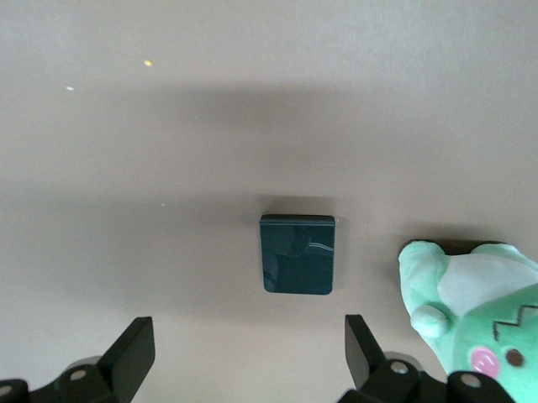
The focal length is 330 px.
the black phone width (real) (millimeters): 70
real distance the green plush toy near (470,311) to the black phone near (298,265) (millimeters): 154
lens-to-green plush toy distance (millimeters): 201
